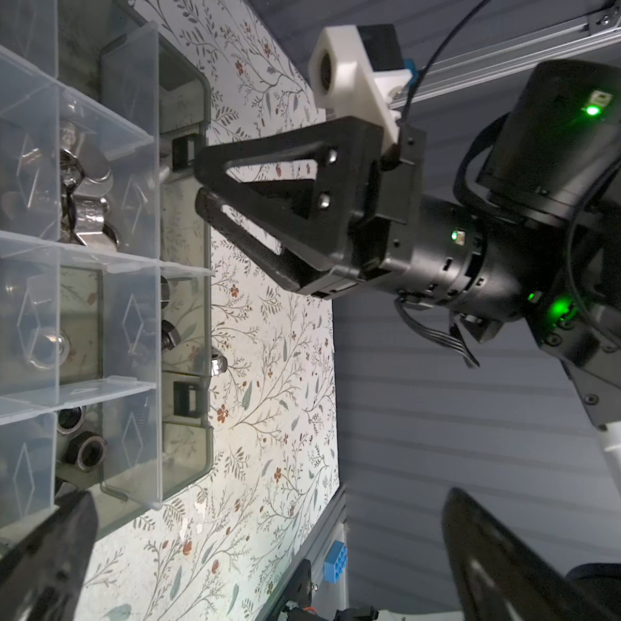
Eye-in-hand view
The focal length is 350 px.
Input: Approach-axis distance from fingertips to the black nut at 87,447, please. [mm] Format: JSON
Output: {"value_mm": 110}
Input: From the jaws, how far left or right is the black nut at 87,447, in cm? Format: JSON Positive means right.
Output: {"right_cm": -11.9}
